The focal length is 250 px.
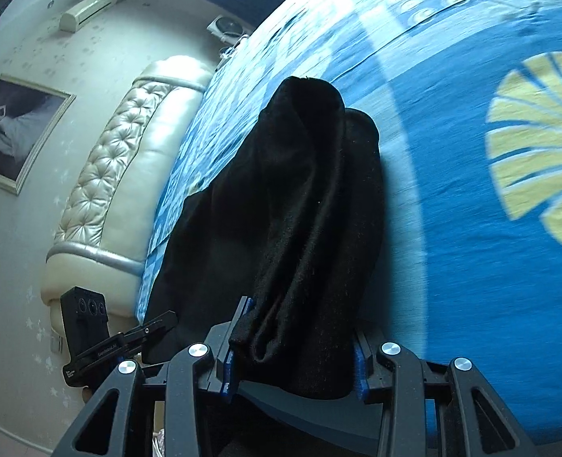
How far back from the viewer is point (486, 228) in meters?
0.082

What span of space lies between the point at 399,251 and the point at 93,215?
51.96 inches

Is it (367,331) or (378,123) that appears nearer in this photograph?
(367,331)

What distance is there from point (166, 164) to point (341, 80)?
1.224 metres

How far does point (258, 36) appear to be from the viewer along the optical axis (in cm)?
87.6

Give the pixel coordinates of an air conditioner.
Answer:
[89,8]

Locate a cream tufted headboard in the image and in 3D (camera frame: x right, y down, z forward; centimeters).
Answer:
[130,163], at (-82.3, -35.9, 113.8)

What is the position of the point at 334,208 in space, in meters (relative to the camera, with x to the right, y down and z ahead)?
(0.023, -0.009, 0.102)

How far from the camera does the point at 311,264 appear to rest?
0.099 m

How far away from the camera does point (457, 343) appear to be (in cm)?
7.6

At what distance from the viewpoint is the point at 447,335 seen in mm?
81

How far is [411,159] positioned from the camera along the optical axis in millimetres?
128

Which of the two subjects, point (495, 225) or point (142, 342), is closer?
point (495, 225)

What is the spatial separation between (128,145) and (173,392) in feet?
4.900

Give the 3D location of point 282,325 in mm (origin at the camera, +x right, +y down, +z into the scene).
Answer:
(0, 39, 93)

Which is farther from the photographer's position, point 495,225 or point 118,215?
point 118,215

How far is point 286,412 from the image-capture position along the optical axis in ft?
0.467

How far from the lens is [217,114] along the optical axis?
2.474 ft

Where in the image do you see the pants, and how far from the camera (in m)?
(307, 220), 0.108 m

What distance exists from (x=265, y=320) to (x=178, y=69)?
1.929 m
